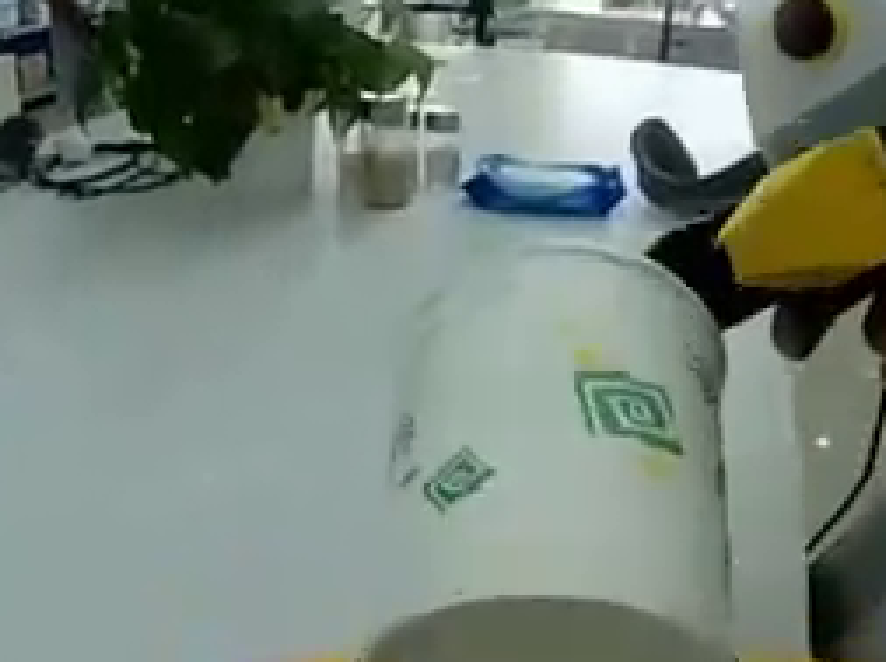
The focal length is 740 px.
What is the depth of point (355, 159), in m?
0.820
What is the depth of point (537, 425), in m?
0.110
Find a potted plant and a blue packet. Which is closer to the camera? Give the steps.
Potted plant: pixel (218, 50), depth ≈ 63.7 cm
Blue packet: pixel (506, 183), depth ≈ 81.5 cm
Depths: 63.7 < 81.5
Closer: potted plant
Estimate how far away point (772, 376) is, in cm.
54.2
